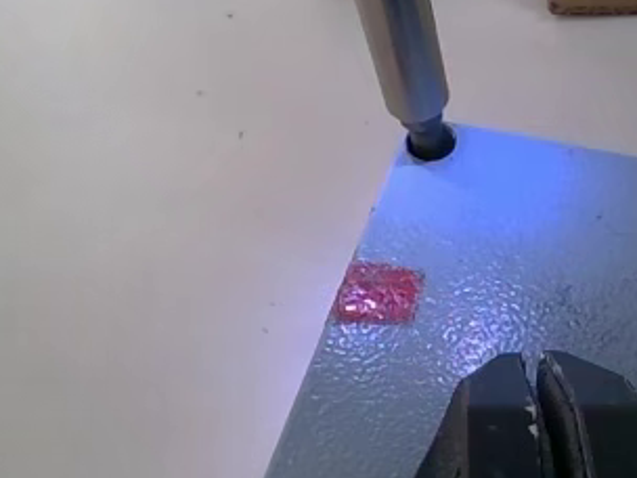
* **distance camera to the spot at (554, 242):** 11.1 centimetres
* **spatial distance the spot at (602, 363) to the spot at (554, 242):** 2.0 centimetres
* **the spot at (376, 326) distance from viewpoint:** 10.9 centimetres
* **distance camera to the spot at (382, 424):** 9.9 centimetres
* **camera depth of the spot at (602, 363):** 9.9 centimetres
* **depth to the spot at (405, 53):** 11.5 centimetres
